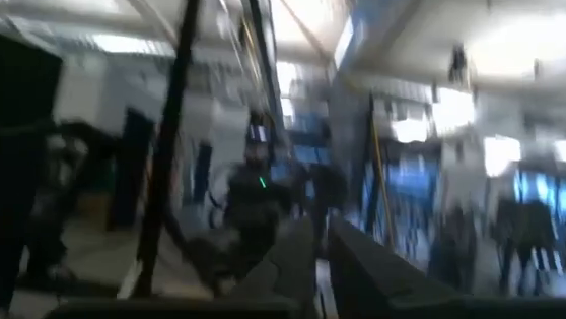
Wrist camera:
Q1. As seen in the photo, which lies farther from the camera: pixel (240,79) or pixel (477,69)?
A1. pixel (240,79)

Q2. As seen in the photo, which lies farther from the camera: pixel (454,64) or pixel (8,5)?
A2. pixel (8,5)

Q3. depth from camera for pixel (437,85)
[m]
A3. 3.74m

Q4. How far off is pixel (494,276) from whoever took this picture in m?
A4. 3.42m

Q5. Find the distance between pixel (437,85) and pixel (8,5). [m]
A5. 5.01m

